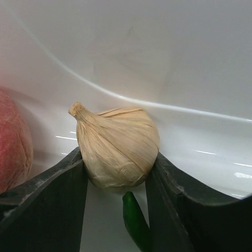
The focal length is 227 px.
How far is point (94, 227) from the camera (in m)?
0.140
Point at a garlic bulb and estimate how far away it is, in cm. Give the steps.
Pixel: (117, 147)
Edge pixels: (110, 110), (132, 187)
Size in the image = sqrt((132 - 110)**2 + (187 - 110)**2) = 80 px
Real size ~ 4.1 cm
Depth = focal length * real size / size in the image = 227 * 4.1 / 80 = 11.6 cm
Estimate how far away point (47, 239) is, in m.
0.075
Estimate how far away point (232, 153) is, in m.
0.146
